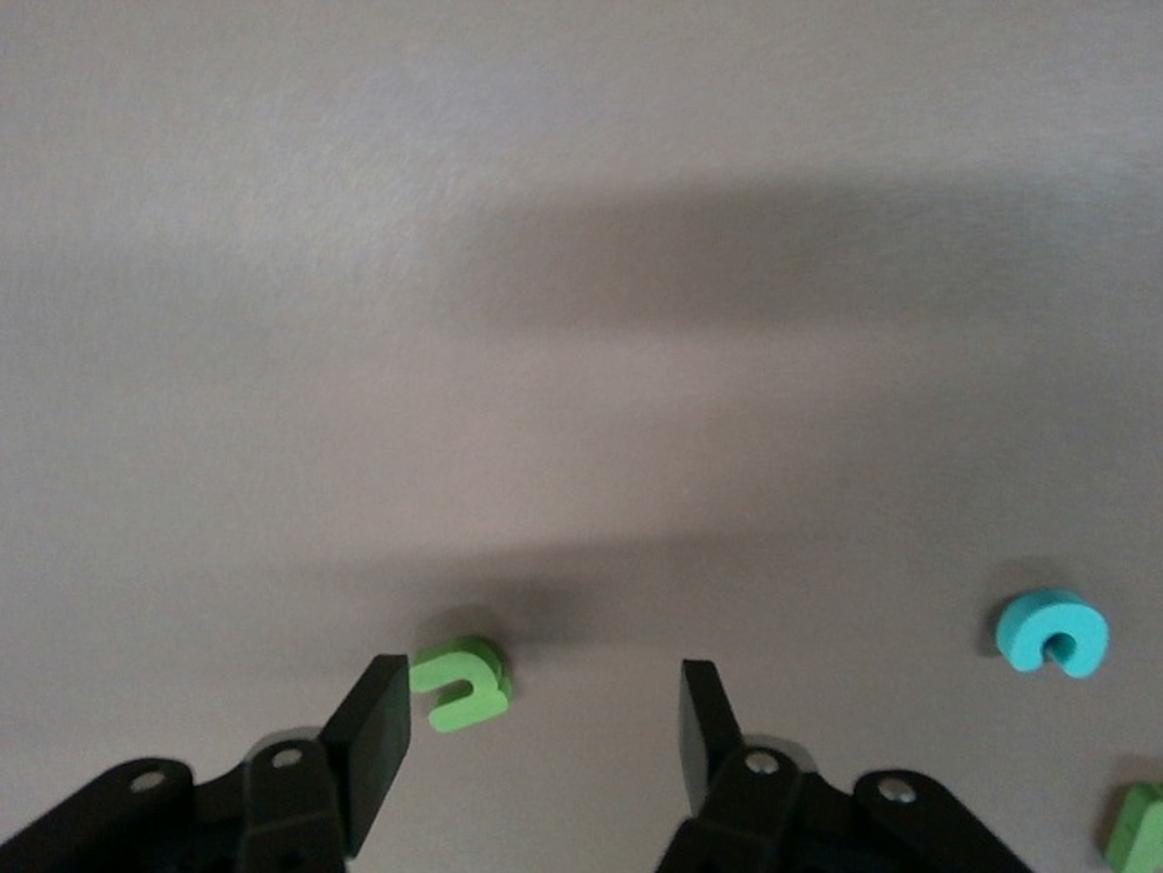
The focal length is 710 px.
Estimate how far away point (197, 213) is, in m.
0.168
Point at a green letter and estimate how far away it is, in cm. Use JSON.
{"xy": [458, 682], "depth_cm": 20.4}
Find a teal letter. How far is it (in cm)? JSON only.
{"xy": [1053, 632], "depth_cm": 18.2}
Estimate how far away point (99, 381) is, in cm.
18.0
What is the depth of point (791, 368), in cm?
17.6
